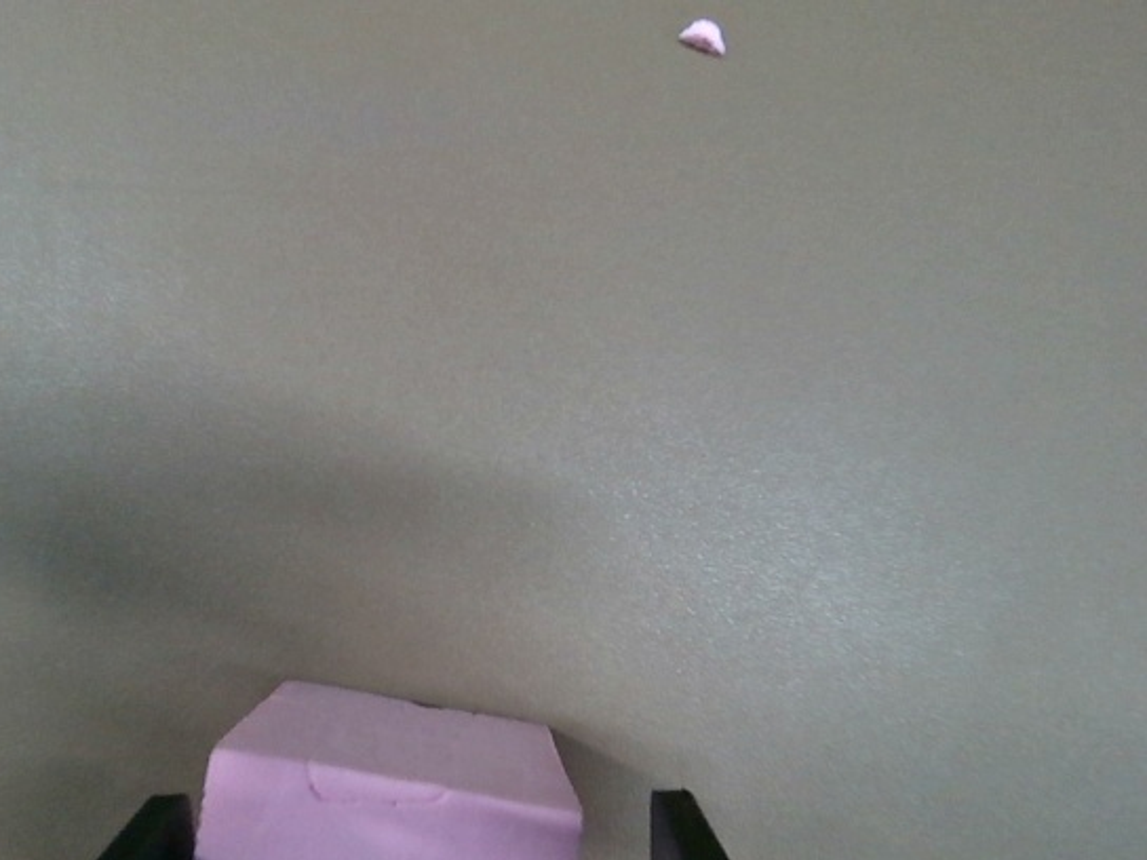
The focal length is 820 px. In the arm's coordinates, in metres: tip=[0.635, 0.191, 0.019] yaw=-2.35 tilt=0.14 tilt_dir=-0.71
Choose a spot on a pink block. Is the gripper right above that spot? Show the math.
Pink block: pixel (391, 842)
Spot straight below the gripper: (423, 806)
Error right in the picture ≈ -0.003 m
Error up in the picture ≈ 0.006 m (measured parallel to the ground, though from here the point appears below the landing spot)
Picture right, in the arm's axes = (cos(yaw), sin(yaw)) = (cos(-2.35), sin(-2.35)) = (-0.703, -0.711)
Picture up, in the arm's axes = (-sin(yaw), cos(yaw)) = (0.711, -0.703)
Move = error right * picture right + error up * picture up = -0.003 * (-0.703, -0.711) + 0.006 * (0.711, -0.703) = (0.006, -0.002) m
New position = tip + move = (0.635, 0.191) + (0.006, -0.002) = (0.641, 0.189) m
Length of the move = sqrt(0.006^2 + (-0.002)^2) = 0.006 m
Lined up (within 0.02 m)? 0.006 < 0.02, so yes
